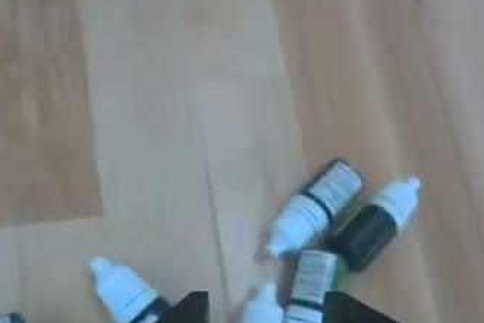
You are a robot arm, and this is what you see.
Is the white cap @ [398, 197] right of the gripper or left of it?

right

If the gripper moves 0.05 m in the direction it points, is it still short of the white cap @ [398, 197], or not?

yes

